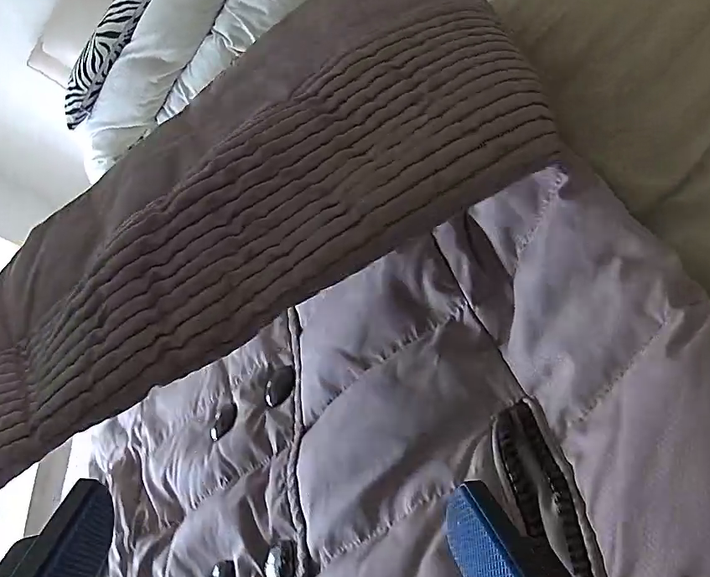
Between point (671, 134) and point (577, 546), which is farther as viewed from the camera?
point (671, 134)

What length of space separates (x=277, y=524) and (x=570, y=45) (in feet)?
1.001

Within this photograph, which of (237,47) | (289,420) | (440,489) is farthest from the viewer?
(237,47)

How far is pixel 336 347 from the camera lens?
0.270 meters

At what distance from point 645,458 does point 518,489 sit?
1.85 inches

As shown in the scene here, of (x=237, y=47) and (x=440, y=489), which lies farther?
(x=237, y=47)

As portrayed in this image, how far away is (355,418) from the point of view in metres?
0.230

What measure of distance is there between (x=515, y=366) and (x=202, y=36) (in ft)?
2.909

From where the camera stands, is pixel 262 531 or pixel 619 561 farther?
pixel 262 531

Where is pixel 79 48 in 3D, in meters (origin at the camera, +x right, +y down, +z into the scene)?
(-0.949, -0.911, 1.546)

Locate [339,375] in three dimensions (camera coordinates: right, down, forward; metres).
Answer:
(-0.008, 0.044, 0.259)

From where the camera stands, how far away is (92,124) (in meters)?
0.954

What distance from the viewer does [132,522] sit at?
0.356 m

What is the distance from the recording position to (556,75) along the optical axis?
256 millimetres

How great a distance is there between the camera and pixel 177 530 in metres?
0.310

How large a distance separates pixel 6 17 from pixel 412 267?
2.149 meters

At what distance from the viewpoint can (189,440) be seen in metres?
0.349

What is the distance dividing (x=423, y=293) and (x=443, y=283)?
0.011 m

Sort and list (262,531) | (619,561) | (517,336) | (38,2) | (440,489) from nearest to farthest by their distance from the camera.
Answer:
(619,561) < (440,489) < (517,336) < (262,531) < (38,2)

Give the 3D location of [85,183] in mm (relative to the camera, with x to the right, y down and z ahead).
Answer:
(-1181, -502, 2074)

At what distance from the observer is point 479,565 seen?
0.305 feet

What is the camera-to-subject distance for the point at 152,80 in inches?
34.86
